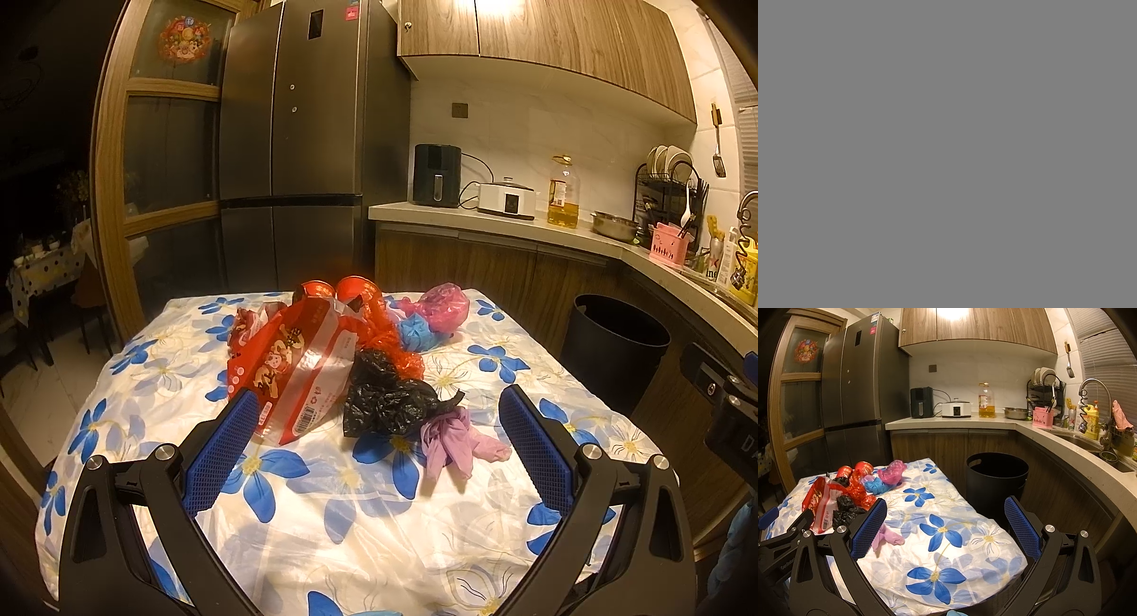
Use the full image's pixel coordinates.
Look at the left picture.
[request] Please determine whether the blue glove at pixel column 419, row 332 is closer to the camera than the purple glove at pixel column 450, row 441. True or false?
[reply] False.
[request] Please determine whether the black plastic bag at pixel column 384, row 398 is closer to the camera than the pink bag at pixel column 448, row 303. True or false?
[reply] True.
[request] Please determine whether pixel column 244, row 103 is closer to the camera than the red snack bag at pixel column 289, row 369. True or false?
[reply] False.
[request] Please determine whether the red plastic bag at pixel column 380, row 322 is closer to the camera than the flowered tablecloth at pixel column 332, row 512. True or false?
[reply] False.
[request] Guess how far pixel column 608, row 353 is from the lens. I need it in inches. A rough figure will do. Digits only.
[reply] 14
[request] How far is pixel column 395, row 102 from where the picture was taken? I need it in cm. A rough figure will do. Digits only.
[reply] 109
